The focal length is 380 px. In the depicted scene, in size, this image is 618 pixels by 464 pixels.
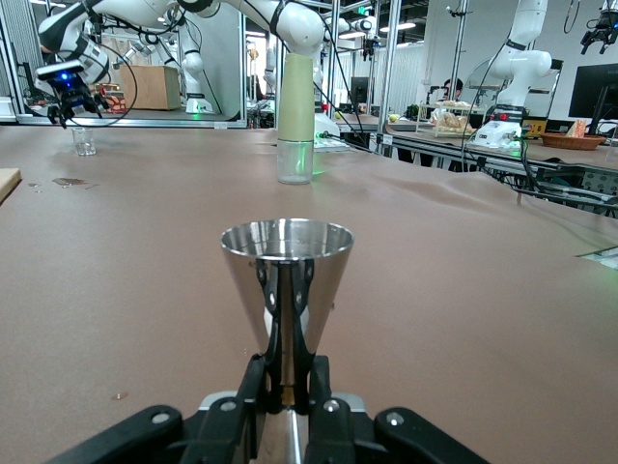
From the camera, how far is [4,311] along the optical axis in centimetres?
27.7

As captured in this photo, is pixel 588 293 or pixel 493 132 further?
pixel 493 132

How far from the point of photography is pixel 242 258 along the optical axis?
0.123 meters

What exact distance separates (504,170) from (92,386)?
5.339 feet

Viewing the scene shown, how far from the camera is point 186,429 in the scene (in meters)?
0.113

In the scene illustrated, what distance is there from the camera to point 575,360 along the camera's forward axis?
0.836ft

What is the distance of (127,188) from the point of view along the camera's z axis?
0.648 m

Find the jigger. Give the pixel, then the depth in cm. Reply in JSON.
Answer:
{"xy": [288, 280], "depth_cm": 12.2}

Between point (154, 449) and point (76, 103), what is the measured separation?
3.466 ft

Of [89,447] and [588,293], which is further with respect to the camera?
[588,293]

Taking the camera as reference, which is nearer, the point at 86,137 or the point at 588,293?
the point at 588,293

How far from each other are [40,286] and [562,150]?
2.095 meters

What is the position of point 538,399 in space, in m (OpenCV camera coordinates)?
(0.133, 0.096, 0.218)

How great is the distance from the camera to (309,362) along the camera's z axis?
0.456 ft

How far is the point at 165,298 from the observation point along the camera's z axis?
1.006ft

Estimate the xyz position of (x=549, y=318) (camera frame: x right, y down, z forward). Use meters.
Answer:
(0.195, 0.067, 0.304)

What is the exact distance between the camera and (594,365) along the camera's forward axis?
0.250 meters

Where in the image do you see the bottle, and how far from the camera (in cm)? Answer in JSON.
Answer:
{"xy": [294, 116], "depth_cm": 70.2}

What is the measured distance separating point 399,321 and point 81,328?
0.763 ft
